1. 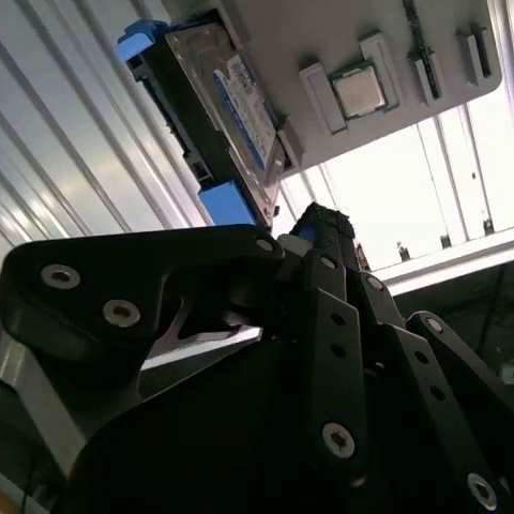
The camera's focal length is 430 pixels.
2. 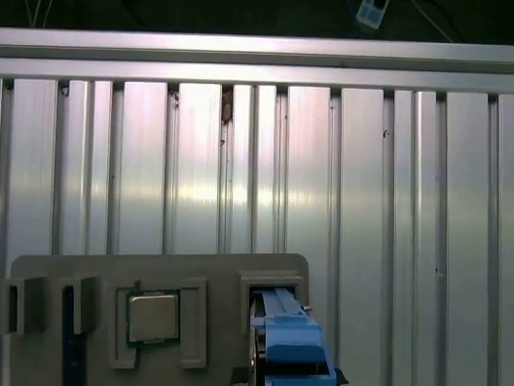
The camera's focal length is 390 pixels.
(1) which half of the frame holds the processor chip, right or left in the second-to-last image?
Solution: right
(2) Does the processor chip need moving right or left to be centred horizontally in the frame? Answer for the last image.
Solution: right
